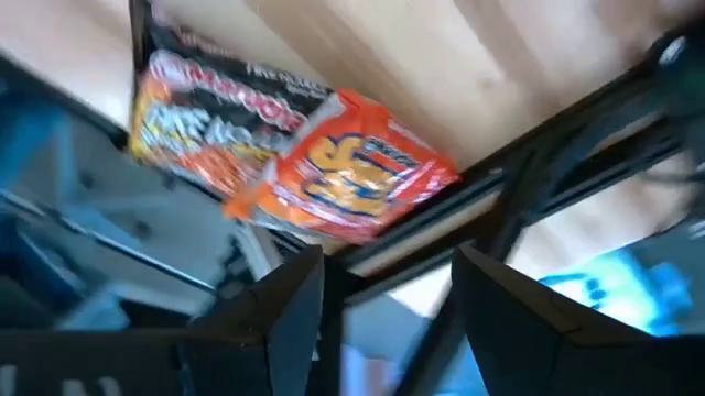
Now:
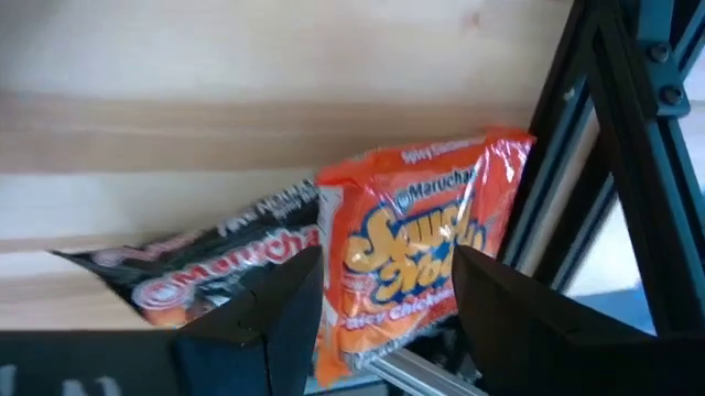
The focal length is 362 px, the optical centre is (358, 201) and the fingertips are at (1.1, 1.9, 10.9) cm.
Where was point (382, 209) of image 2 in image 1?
[357, 138]
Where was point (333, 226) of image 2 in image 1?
[320, 124]
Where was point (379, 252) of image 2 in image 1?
[334, 161]
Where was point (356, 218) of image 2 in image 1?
[338, 130]
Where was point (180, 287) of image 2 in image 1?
[186, 77]
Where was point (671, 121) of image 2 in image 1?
[521, 233]
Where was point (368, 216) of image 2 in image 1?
[347, 135]
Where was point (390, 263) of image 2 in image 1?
[333, 173]
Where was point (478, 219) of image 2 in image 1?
[394, 195]
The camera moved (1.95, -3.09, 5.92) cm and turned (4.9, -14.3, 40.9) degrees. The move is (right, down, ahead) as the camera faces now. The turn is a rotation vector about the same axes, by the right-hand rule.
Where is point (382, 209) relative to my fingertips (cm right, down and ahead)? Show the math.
Match in image 1: (357, 138)
Lens distortion: small
Without the rotation = (357, 138) rotated by (-4.9, 14.3, -40.9) degrees = (410, 151)
Disparity in y = 151 - 209 = -58 px
Pixels from centre = 151 - 201 = -50 px
Depth = (focal length × move down - pixels from centre × move ahead) / disparity = (362 × (-3.09) - (-50) × 5.92) / (-58) = (-1118.58 - (-296)) / (-58) = -822.58 / (-58) = 14.2 cm
Right of the camera = (x - centre x) × depth / focal length = (382 - 358) × 14.2 / 362 = 0.9 cm
Down from the camera = (y - centre y) × depth / focal length = (209 - 201) × 14.2 / 362 = 0.3 cm
From the fingertips = (right, down, depth) - fingertips = (0.9, 0.3, 14.2) - (1.1, 1.9, 10.9) = (-0.2, -1.6, 3.3) cm
Between the fingers? no
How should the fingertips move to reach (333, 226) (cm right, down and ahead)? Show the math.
Match in image 1: (320, 124)
Lens distortion: small
Without the rotation = (320, 124) rotated by (-4.9, 14.3, -40.9) degrees = (373, 166)
Disparity in y = 166 - 226 = -60 px
Pixels from centre = 166 - 201 = -35 px
Depth = (focal length × move down - pixels from centre × move ahead) / disparity = (362 × (-3.09) - (-35) × 5.92) / (-60) = (-1118.58 - (-207.2)) / (-60) = -911.38 / (-60) = 15.2 cm
Right of the camera = (x - centre x) × depth / focal length = (333 - 358) × 15.2 / 362 = -1.0 cm
Down from the camera = (y - centre y) × depth / focal length = (226 - 201) × 15.2 / 362 = 1.0 cm
From the fingertips = (right, down, depth) - fingertips = (-1.0, 1.0, 15.2) - (1.1, 1.9, 10.9) = (-2.1, -0.9, 4.3) cm
Between the fingers? no
